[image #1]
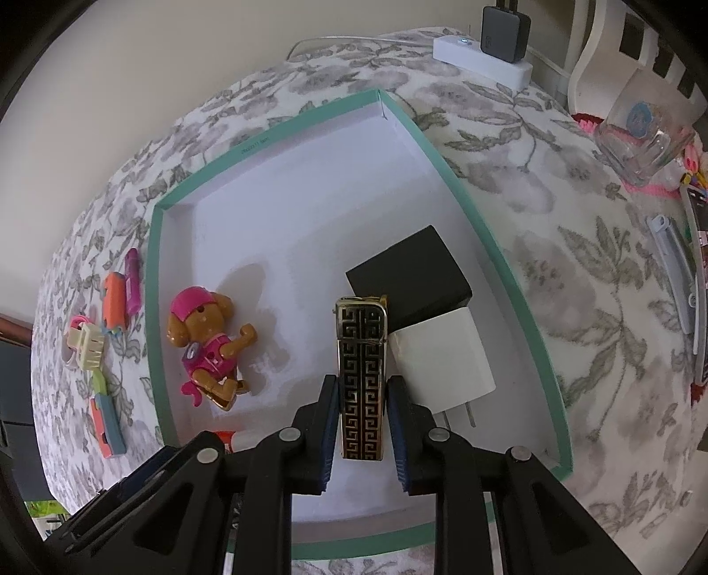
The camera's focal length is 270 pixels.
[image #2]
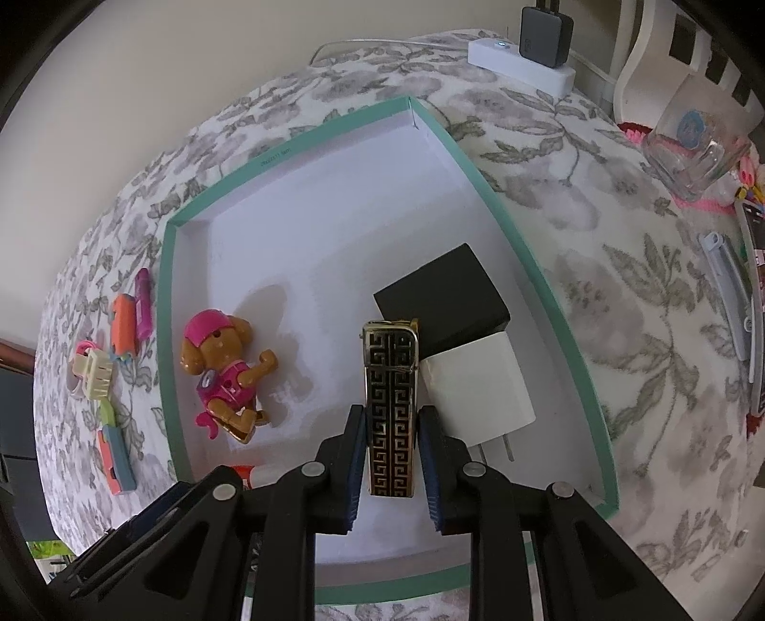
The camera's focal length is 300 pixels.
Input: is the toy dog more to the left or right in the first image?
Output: left
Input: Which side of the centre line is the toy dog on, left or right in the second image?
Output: left
